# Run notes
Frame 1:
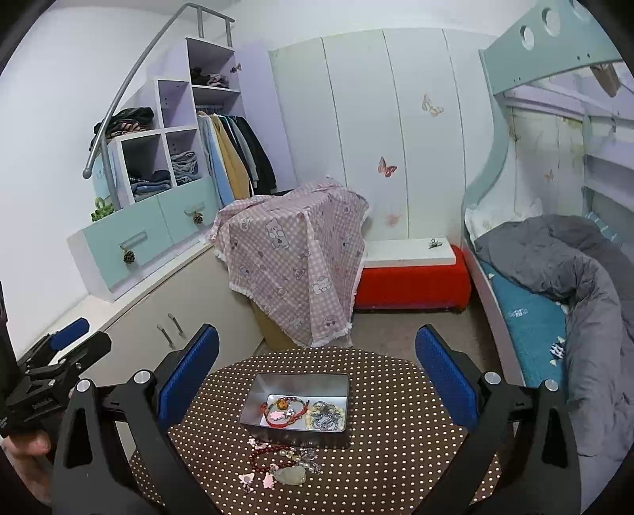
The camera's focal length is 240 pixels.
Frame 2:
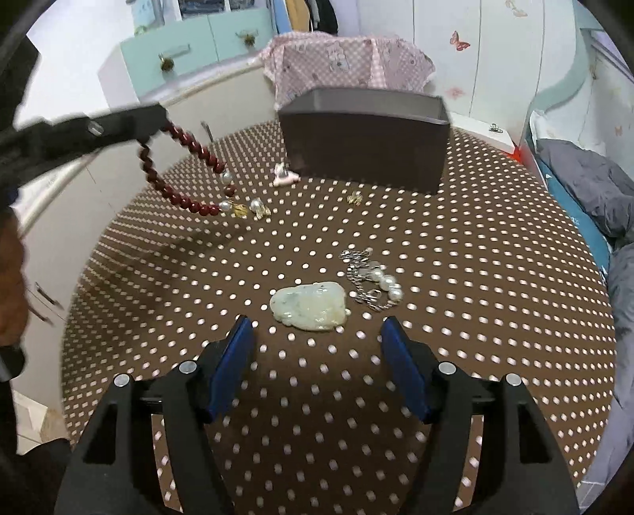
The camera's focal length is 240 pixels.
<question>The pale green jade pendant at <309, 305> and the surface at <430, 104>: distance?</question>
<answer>23.2 cm</answer>
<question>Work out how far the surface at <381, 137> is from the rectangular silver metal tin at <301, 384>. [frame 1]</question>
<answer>144.5 cm</answer>
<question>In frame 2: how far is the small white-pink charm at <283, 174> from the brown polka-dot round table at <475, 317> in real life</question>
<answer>20.0 cm</answer>
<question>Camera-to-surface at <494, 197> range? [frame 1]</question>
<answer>124.9 cm</answer>
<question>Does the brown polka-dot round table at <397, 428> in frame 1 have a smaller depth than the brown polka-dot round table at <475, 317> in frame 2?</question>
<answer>no</answer>
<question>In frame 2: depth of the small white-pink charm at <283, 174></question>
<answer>22.4 cm</answer>
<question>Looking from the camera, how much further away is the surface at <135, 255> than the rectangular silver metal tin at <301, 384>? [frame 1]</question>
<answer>42.0 cm</answer>
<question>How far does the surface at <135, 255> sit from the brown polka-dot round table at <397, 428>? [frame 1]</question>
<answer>97.7 cm</answer>
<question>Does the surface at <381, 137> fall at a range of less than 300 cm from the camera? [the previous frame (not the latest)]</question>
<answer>yes</answer>
